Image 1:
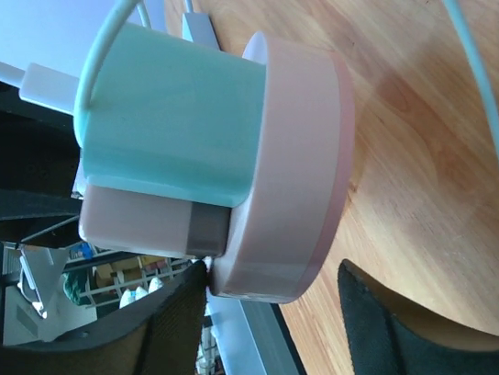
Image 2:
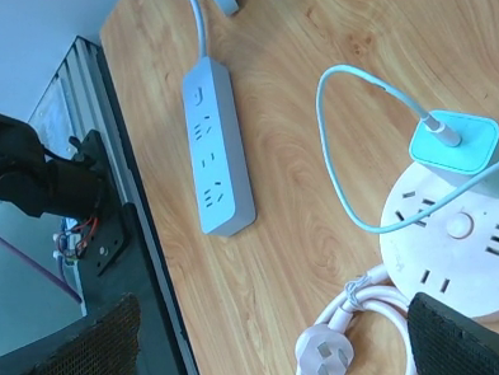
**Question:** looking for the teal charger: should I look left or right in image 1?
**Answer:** left

